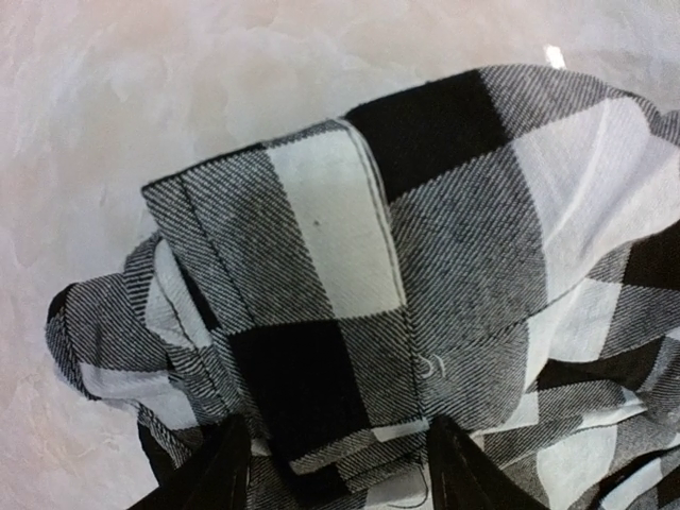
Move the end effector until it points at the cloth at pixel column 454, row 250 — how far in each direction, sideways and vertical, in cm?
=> right 2.3, then up 5.8
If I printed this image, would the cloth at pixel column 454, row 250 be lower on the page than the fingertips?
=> no
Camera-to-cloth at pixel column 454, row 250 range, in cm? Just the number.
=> 6.9
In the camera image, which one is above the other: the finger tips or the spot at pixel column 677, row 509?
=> the finger tips
